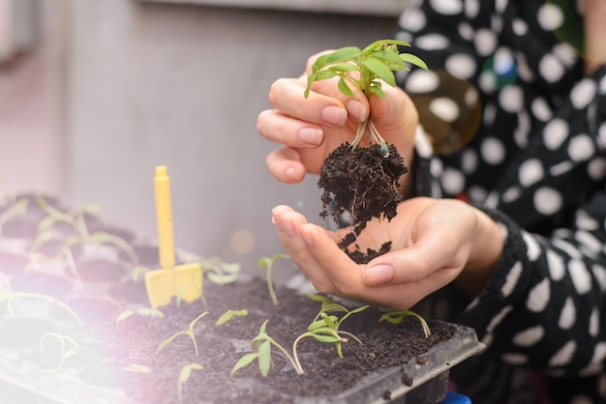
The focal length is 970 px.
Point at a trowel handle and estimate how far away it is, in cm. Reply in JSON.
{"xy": [164, 217], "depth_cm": 81.1}
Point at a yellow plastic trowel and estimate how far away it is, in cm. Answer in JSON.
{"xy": [169, 270], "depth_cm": 82.1}
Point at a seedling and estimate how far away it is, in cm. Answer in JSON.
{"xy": [352, 161], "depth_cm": 67.1}
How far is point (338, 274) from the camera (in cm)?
66.9
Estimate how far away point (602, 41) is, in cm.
100.5
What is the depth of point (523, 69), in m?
1.060
